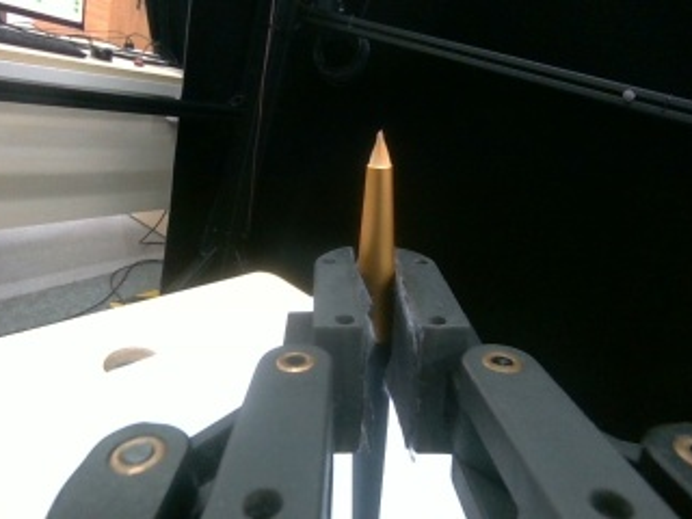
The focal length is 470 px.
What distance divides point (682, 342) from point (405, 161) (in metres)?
0.708

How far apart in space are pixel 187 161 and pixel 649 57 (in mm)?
1104

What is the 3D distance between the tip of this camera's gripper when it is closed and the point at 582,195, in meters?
1.024

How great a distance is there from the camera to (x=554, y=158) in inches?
40.08

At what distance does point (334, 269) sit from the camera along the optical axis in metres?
0.110

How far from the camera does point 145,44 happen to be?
1939mm

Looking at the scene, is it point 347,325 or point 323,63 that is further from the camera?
point 323,63

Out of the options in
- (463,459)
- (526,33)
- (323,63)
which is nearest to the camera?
(463,459)

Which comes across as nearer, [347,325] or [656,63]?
[347,325]

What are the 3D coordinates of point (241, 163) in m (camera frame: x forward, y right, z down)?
(1.419, -0.321, -0.293)

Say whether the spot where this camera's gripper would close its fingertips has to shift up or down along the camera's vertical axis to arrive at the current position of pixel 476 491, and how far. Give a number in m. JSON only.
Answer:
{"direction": "down", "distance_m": 0.027}

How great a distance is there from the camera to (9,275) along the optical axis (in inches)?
62.23

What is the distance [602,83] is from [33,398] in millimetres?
1047

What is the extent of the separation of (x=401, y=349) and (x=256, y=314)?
45.1cm

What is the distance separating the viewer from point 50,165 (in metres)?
1.394

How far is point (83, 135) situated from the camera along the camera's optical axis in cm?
144.1

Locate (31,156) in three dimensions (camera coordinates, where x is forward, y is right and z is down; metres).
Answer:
(1.334, -0.926, -0.302)

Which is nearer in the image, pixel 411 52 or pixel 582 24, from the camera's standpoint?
pixel 582 24

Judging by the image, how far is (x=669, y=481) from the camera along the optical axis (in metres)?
0.054

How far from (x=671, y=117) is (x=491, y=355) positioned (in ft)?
3.382

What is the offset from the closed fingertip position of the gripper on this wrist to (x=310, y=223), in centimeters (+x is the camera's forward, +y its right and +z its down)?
(127.5, -11.2, -11.3)

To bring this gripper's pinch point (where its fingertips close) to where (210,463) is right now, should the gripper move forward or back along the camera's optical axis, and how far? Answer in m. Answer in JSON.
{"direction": "back", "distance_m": 0.052}

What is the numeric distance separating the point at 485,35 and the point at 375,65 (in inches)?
11.04

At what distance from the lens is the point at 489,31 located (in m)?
1.048

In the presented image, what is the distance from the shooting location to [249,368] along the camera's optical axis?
40.7 centimetres

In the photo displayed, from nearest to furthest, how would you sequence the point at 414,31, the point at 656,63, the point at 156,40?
the point at 656,63 → the point at 414,31 → the point at 156,40

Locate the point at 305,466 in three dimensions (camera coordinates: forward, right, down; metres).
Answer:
(0.051, -0.004, 0.023)
